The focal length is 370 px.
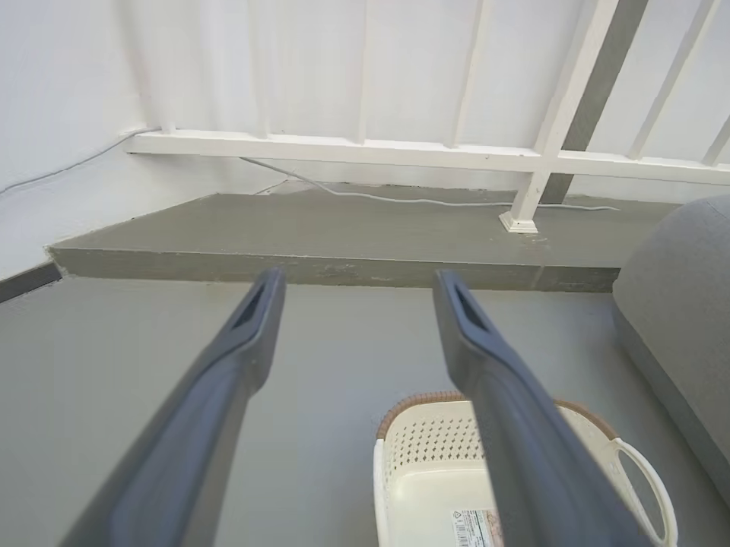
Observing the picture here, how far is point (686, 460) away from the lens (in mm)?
579

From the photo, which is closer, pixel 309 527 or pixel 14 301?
pixel 309 527

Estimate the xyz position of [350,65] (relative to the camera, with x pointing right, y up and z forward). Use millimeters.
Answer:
(-33, 499, 863)

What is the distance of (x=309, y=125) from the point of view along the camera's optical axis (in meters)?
0.96

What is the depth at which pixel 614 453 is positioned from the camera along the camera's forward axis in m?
0.44

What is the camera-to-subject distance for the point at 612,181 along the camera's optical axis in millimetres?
1063

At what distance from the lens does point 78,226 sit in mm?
721

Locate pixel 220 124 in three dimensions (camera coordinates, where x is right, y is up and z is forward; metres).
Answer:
(-0.335, 0.347, 0.830)

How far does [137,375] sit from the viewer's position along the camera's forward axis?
1.950 feet

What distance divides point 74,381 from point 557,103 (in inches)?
39.50

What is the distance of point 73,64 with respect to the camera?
1.873 feet

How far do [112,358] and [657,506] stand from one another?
0.87 meters

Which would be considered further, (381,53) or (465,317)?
(381,53)

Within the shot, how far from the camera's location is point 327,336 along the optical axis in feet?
2.28

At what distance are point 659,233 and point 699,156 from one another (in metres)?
0.75

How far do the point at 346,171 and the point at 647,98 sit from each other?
30.93 inches
